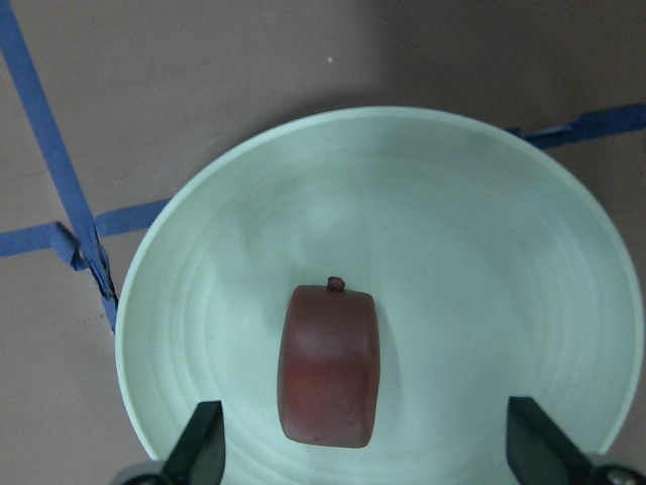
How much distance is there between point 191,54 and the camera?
170mm

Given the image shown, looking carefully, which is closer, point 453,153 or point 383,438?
point 453,153

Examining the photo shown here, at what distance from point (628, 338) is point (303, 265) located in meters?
0.126

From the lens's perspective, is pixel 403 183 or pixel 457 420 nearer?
pixel 403 183

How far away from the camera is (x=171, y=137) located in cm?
18.0

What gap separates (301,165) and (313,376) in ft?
0.245

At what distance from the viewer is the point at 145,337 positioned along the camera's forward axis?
0.183m

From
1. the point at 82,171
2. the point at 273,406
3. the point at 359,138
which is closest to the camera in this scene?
the point at 359,138

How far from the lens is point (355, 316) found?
0.550ft

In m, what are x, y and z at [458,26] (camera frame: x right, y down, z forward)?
(0.047, -0.077, 0.166)

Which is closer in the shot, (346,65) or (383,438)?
(346,65)

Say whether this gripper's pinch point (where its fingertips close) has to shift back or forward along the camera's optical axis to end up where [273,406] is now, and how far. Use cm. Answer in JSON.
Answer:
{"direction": "forward", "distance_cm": 4.9}

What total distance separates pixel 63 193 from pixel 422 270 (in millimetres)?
147

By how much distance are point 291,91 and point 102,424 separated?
177 mm

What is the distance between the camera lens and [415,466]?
0.216 m

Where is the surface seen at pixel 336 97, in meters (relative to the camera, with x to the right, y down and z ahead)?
(0.004, -0.055, 0.174)

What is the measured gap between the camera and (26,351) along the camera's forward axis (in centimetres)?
21.0

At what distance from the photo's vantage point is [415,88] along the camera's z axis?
173mm

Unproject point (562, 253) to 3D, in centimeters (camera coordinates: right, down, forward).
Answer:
(8.9, 0.3, 17.7)

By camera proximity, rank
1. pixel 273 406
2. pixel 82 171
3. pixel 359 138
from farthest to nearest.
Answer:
pixel 273 406
pixel 82 171
pixel 359 138

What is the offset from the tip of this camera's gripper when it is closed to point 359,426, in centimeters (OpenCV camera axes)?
(0.0, 0.7, 0.6)

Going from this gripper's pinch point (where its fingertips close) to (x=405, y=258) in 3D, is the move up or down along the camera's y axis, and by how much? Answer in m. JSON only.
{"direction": "up", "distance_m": 0.052}

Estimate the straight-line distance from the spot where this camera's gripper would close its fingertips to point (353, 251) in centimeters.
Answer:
6.1

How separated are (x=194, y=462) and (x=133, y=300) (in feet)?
0.253

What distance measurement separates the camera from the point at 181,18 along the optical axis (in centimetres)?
16.7

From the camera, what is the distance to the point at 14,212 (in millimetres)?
190

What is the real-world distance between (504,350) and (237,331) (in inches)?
4.45
